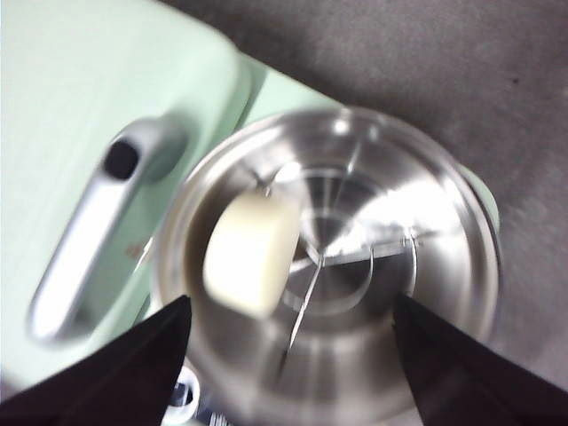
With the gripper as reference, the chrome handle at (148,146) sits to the left.
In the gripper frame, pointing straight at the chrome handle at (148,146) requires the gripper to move up.
